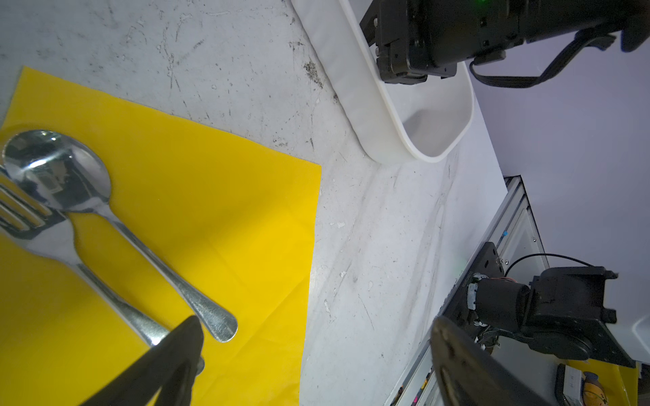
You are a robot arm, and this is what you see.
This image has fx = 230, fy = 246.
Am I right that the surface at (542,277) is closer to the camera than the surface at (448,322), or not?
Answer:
No
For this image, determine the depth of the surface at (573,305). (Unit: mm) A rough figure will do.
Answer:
255
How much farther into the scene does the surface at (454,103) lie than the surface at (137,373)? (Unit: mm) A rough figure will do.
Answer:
224
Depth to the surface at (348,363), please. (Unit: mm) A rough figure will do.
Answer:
228
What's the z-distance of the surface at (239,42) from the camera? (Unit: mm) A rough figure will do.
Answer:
199
